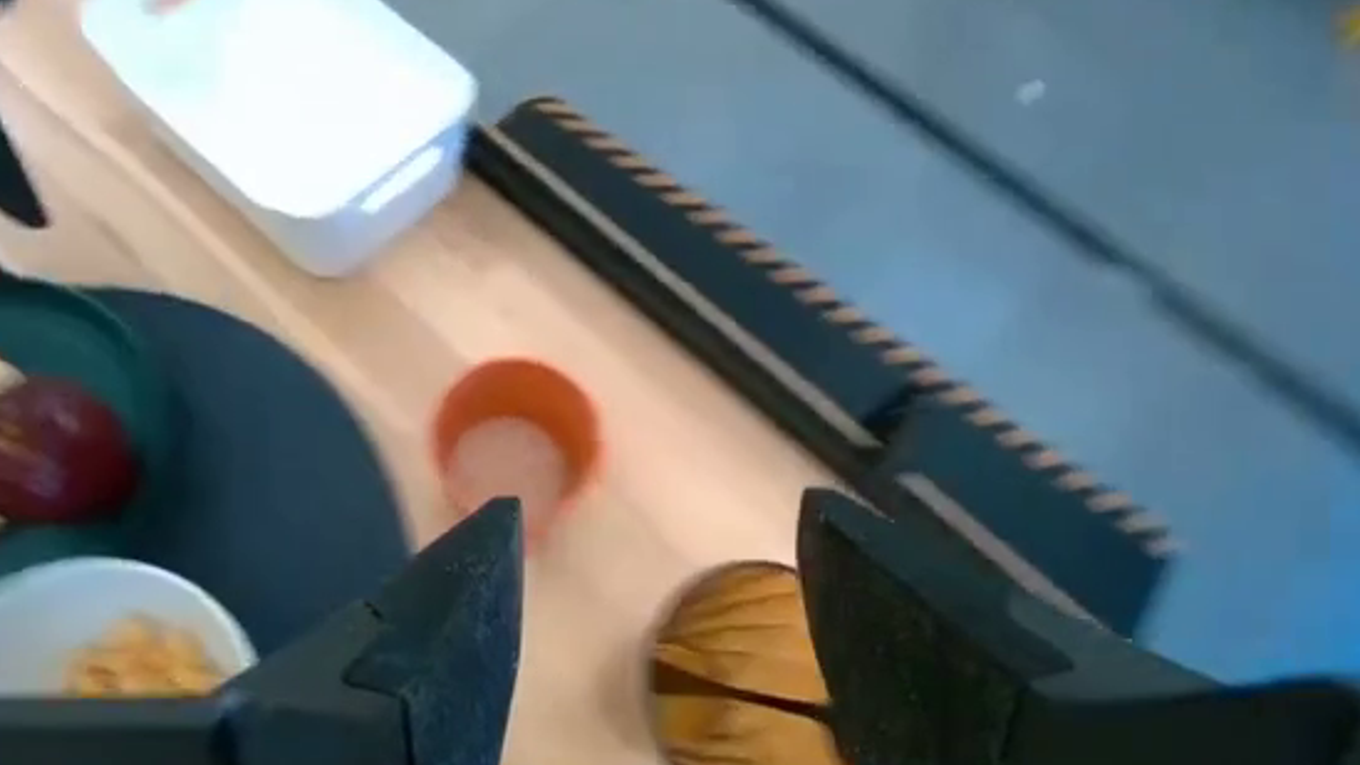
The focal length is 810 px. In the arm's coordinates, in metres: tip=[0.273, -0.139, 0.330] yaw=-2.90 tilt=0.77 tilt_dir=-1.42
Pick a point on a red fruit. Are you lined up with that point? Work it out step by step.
Red fruit: at (40, 456)
Spot straight below the gripper: (539, 698)
Error right in the image ~ -0.228 m
Error up in the image ~ 0.094 m
Image right, in the arm's axes = (cos(yaw), sin(yaw)) = (cos(-2.90), sin(-2.90)) = (-0.971, -0.239)
Image up, in the arm's axes = (-sin(yaw), cos(yaw)) = (0.239, -0.971)
Move = error right * image right + error up * image up = -0.228 * (-0.971, -0.239) + 0.094 * (0.239, -0.971) = (0.244, -0.037) m
New position = tip + move = (0.273, -0.139) + (0.244, -0.037) = (0.517, -0.176) m
Distance to move = sqrt(0.244**2 + (-0.037)**2) = 0.247 m
Lined up (within 0.02 m)? 0.247 >= 0.02, so no
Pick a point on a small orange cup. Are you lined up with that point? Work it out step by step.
Small orange cup: at (514, 387)
Spot straight below the gripper: (539, 698)
Error right in the image ~ -0.018 m
Error up in the image ~ 0.144 m
Image right, in the arm's axes = (cos(yaw), sin(yaw)) = (cos(-2.90), sin(-2.90)) = (-0.971, -0.239)
Image up, in the arm's axes = (-sin(yaw), cos(yaw)) = (0.239, -0.971)
Move = error right * image right + error up * image up = -0.018 * (-0.971, -0.239) + 0.144 * (0.239, -0.971) = (0.052, -0.136) m
New position = tip + move = (0.273, -0.139) + (0.052, -0.136) = (0.325, -0.275) m
Distance to move = sqrt(0.052**2 + (-0.136)**2) = 0.146 m
Lined up (within 0.02 m)? 0.146 >= 0.02, so no
